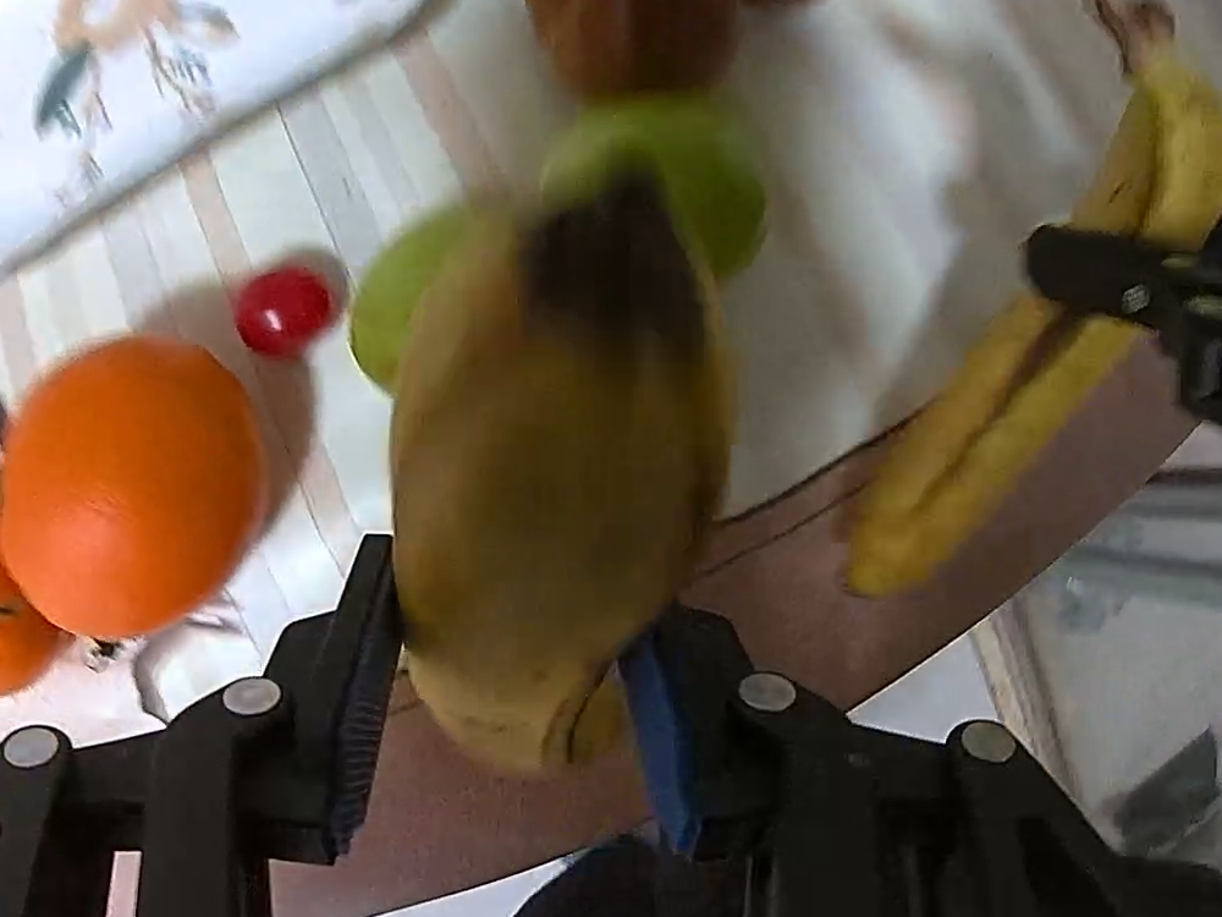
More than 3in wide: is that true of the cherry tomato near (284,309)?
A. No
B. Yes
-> A
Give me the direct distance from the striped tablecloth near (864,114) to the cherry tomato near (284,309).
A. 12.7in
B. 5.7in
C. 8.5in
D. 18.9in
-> C
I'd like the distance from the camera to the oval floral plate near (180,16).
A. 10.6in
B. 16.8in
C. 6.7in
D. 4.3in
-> A
